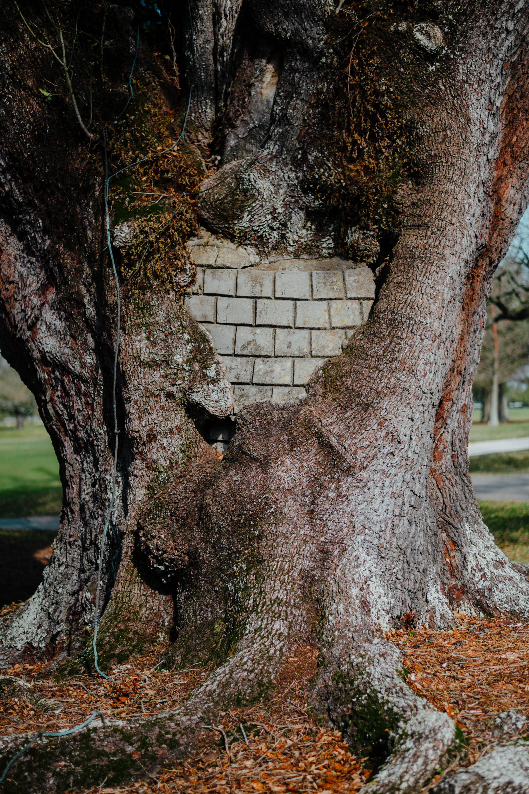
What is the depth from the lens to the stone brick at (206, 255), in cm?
364.3
